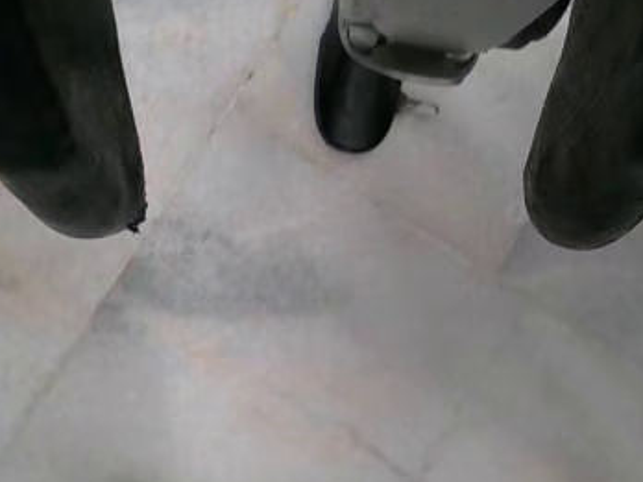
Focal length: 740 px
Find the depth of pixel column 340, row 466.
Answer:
63.6 centimetres
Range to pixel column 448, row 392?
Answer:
64.8 centimetres
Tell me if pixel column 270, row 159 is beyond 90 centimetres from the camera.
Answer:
nope
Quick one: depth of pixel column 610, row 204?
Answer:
9.5 centimetres
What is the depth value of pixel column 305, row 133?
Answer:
62.3 centimetres
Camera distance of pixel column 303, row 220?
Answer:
62.6 centimetres
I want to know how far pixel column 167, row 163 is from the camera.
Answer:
61.6 centimetres
